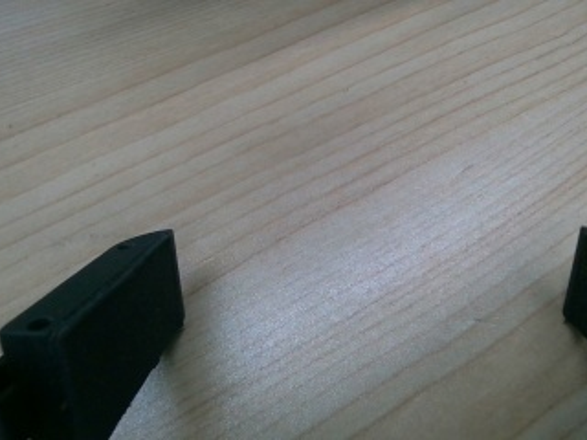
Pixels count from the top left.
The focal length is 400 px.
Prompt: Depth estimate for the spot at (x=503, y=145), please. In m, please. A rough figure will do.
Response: 0.15 m.

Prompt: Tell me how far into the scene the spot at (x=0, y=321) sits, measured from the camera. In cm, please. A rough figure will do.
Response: Looks like 13 cm.

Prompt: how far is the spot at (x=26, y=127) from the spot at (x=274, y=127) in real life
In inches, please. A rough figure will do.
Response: My estimate is 4 in.

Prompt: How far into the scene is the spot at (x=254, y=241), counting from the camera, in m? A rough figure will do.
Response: That's 0.14 m.

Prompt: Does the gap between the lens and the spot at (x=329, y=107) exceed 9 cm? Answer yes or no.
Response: yes

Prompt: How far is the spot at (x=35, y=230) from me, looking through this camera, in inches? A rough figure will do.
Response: The camera is 6 in from the spot at (x=35, y=230).

